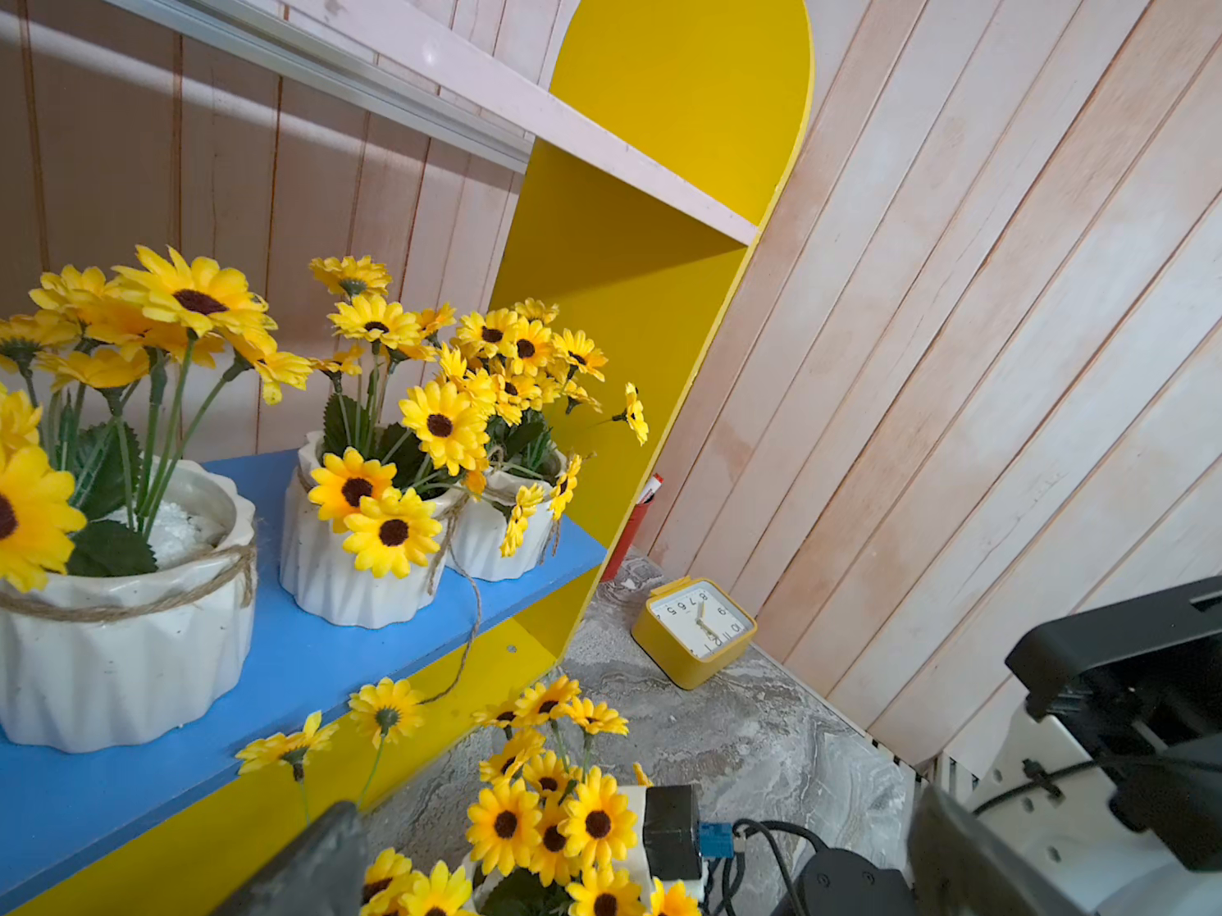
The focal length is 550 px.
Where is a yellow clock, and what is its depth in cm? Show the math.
Position in the image: (691, 630)
Edges: (656, 588), (725, 664)
Span in the image = √((725 − 656)² + (664 − 588)²) = 103 px
Physical span ≈ 11.2 cm
Depth = focal length × physical span ÷ span in the image = 550 × 11.2 ÷ 103 = 59.8 cm
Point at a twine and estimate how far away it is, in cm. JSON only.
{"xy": [243, 555], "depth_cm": 22.3}
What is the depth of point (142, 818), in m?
0.21
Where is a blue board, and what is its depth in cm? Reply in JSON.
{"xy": [30, 811], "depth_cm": 19.4}
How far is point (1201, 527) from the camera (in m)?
0.55
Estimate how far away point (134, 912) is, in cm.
28.2
